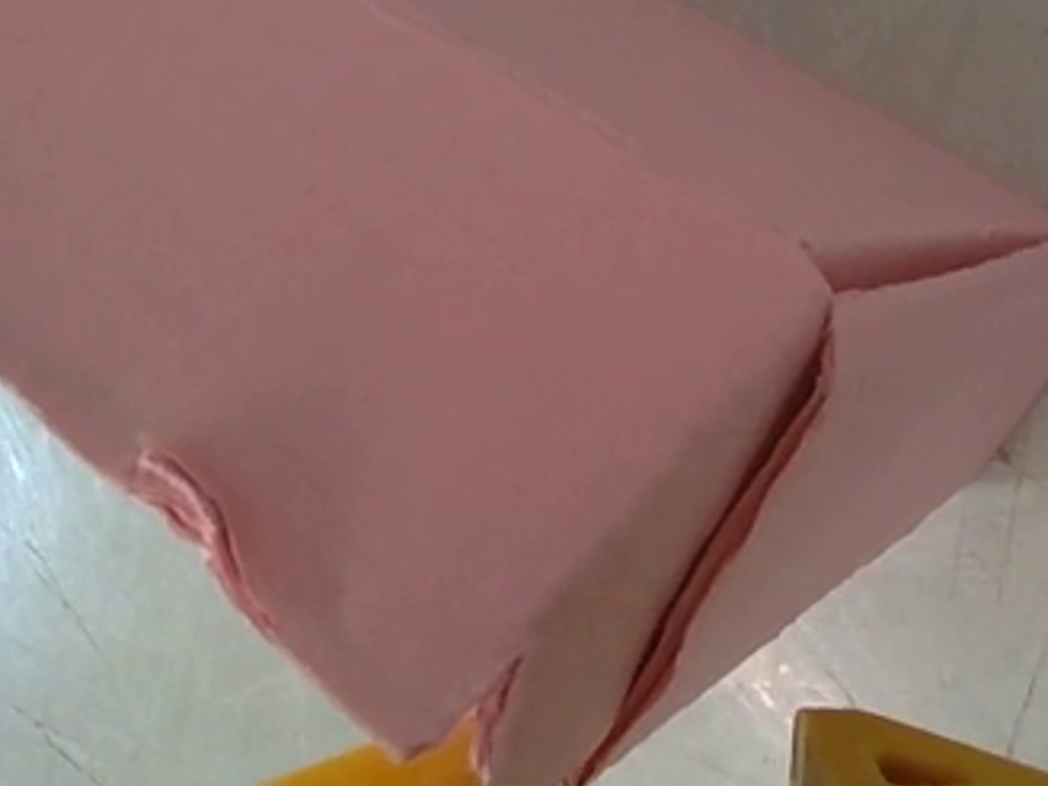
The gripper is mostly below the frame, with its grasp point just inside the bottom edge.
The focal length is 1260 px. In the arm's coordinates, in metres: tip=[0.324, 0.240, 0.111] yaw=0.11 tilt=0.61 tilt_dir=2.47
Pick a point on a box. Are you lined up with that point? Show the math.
Box: pixel (257, 244)
Spot straight below the gripper: (950, 524)
Offset right in the image ≈ -0.023 m
Offset up in the image ≈ 0.040 m
Image right, in the arm's axes = (cos(yaw), sin(yaw)) = (cos(0.11), sin(0.11)) = (0.994, 0.110)
Image up, in the arm's axes = (-sin(yaw), cos(yaw)) = (-0.110, 0.994)
Move = offset right × image right + offset up × image up = -0.023 × (0.994, 0.110) + 0.040 × (-0.110, 0.994) = (-0.027, 0.037) m
Target = tip + move = (0.324, 0.240) + (-0.027, 0.037) = (0.297, 0.277) m
Length of the move = √((-0.027)² + 0.037²) = 0.046 m
Lined up (within 0.02 m)? 0.046 ≥ 0.02, so no
